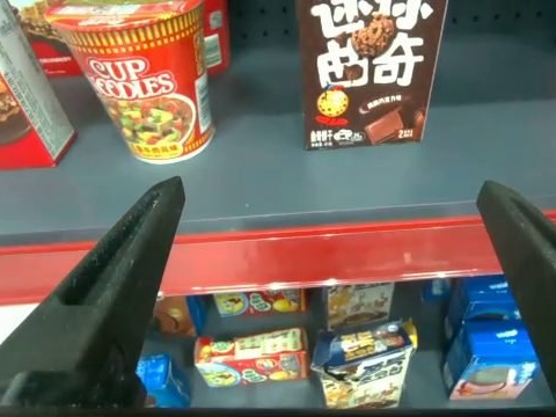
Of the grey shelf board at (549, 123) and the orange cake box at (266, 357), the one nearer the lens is the grey shelf board.
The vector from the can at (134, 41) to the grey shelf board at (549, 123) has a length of 31 cm.
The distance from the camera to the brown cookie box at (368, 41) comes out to 24 cm.
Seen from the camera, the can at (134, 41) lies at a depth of 22 cm.
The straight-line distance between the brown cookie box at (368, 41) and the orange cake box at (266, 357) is 41 cm.
